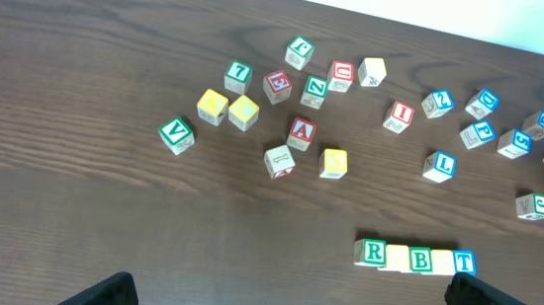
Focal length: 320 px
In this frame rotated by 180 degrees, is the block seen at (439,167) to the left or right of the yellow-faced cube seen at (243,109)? left
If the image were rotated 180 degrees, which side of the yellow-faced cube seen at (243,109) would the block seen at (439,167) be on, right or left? left
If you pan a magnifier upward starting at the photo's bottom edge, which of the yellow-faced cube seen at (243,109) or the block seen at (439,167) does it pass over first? the block
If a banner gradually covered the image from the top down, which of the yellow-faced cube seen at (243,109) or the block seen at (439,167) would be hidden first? the yellow-faced cube
